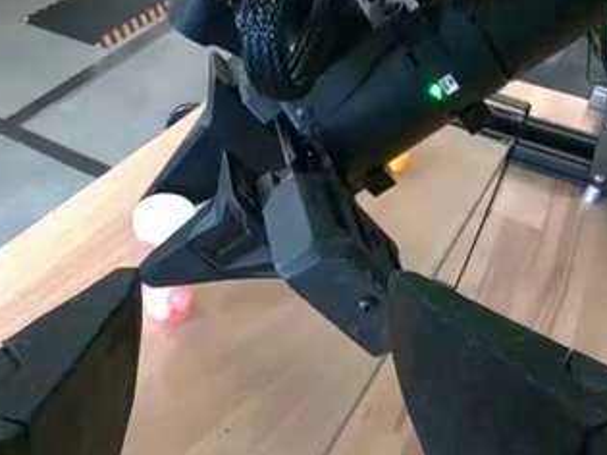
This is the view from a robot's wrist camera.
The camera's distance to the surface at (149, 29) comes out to 266.6 centimeters.
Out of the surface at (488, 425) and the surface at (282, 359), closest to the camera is the surface at (488, 425).
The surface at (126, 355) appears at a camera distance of 9.0 centimeters.
